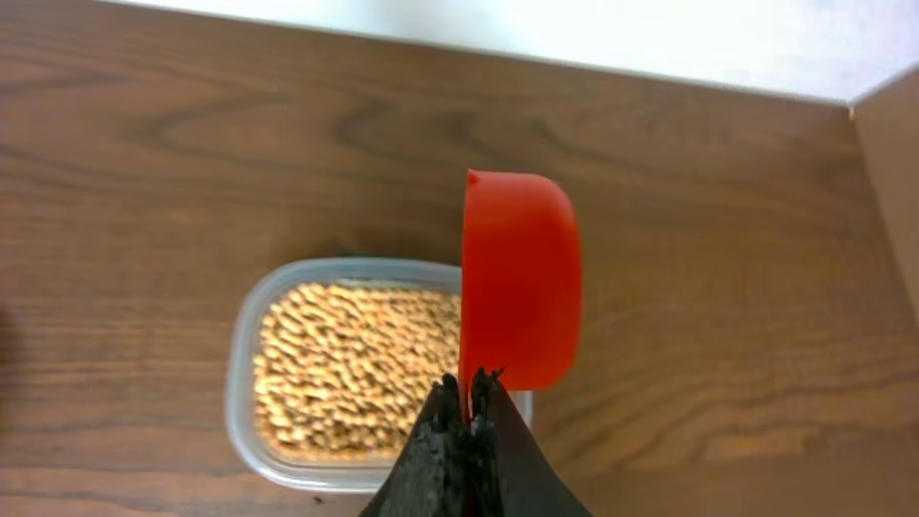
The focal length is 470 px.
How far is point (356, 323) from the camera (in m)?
0.273
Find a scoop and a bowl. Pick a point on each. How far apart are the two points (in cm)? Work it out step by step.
Scoop: at (521, 244), depth ~ 11.1 cm
Bowl: at (342, 476), depth ~ 23.5 cm
Gap across the image ~ 13.5 cm
Depth gap = 23.5 - 11.1 = 12.4 cm
Distance = sqrt(gap across the image**2 + depth gap**2) = sqrt(13.5**2 + 12.4**2) = 18.3 cm
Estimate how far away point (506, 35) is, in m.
0.403
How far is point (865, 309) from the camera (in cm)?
45.7
